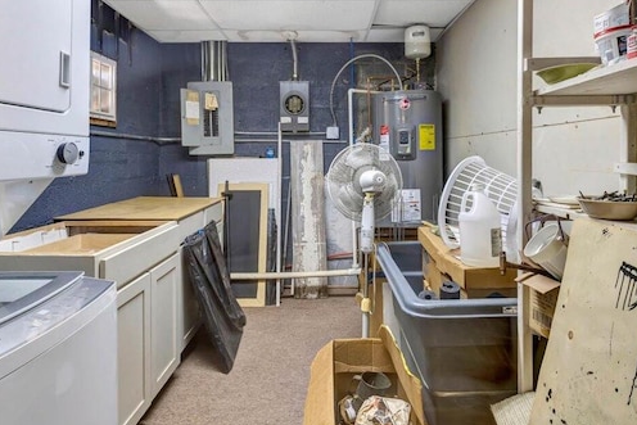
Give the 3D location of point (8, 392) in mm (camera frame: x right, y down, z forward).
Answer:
(-627, 362, 850)

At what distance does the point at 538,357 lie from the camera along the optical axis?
1424 mm

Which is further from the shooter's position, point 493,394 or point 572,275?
point 493,394

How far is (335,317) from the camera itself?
3.32 metres

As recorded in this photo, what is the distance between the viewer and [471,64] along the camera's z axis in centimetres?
283

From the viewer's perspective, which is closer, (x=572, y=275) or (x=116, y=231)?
(x=572, y=275)

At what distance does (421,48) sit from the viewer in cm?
332

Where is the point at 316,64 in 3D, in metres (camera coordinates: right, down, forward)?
(-0.02, -1.40, 3.80)

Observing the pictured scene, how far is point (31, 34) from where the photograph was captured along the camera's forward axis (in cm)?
110

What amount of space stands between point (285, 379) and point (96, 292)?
1488 millimetres

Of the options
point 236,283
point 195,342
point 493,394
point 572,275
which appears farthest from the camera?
point 236,283

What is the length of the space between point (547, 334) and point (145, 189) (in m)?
3.28

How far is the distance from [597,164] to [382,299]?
134 cm

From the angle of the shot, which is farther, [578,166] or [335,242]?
[335,242]

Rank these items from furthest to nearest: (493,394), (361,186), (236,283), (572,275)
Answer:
1. (236,283)
2. (361,186)
3. (493,394)
4. (572,275)

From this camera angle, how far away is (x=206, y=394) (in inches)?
90.3

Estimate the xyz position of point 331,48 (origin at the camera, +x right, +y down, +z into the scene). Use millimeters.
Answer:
(128, -1559, 3777)

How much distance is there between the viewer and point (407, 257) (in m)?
2.54

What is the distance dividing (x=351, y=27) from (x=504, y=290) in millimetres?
2547

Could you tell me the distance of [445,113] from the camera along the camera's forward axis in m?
3.48

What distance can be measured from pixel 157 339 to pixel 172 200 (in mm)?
1313

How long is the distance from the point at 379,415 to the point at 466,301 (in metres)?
0.55

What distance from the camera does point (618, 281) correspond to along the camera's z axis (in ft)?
2.85
